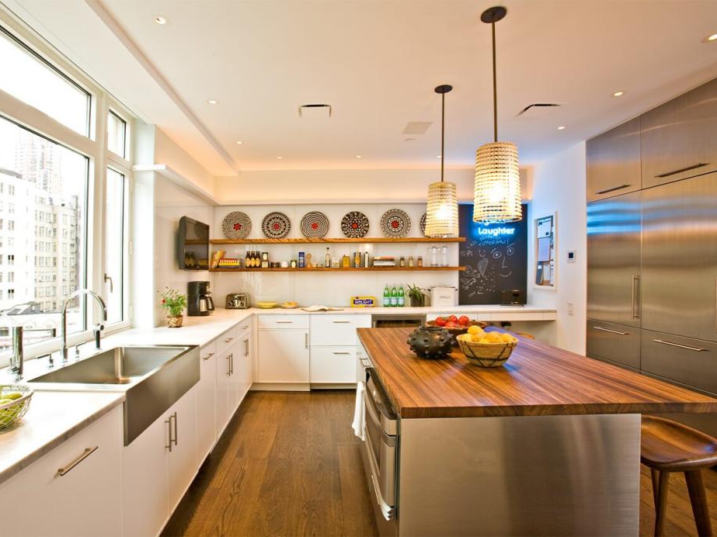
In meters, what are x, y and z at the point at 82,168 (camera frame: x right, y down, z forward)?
(-1.90, -0.69, 2.53)

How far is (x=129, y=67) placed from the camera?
225 cm

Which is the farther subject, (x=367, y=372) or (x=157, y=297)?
(x=157, y=297)

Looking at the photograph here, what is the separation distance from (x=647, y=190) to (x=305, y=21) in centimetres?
300

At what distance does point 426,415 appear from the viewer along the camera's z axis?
1318 mm

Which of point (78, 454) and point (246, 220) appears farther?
point (246, 220)

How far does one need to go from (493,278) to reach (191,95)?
4.09 m

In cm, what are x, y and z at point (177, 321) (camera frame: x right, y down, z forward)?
(-153, 45, 310)

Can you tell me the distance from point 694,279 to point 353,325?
3033 millimetres

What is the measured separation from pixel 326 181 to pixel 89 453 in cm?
408

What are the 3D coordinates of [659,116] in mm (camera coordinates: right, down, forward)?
(2455, -1245, 2941)

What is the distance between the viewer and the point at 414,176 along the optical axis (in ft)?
16.2

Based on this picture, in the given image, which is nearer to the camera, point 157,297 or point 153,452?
point 153,452

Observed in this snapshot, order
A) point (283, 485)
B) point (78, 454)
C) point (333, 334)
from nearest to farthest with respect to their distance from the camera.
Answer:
1. point (78, 454)
2. point (283, 485)
3. point (333, 334)

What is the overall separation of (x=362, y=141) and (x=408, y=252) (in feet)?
5.53

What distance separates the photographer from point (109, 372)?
2.21 metres

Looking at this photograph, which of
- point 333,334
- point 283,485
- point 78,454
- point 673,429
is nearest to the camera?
point 78,454

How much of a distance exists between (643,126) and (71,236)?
4.51m

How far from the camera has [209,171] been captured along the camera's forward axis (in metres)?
4.66

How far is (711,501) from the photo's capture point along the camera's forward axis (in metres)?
2.19

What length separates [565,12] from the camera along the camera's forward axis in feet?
6.21

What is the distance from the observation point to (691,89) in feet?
8.73

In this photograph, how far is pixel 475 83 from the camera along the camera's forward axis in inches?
103
